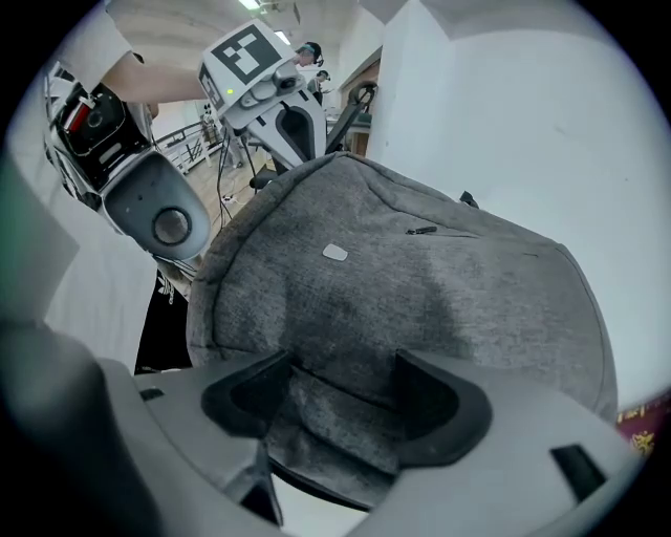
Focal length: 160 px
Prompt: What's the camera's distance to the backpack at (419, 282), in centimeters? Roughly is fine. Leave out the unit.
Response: 13

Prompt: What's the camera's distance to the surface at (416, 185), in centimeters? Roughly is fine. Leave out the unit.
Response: 20

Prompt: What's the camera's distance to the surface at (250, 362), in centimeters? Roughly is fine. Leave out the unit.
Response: 6

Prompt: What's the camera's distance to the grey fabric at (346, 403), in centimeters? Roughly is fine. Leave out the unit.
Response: 8

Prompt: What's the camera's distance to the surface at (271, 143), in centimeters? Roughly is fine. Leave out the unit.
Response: 15

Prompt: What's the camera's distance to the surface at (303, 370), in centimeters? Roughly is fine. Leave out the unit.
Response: 10

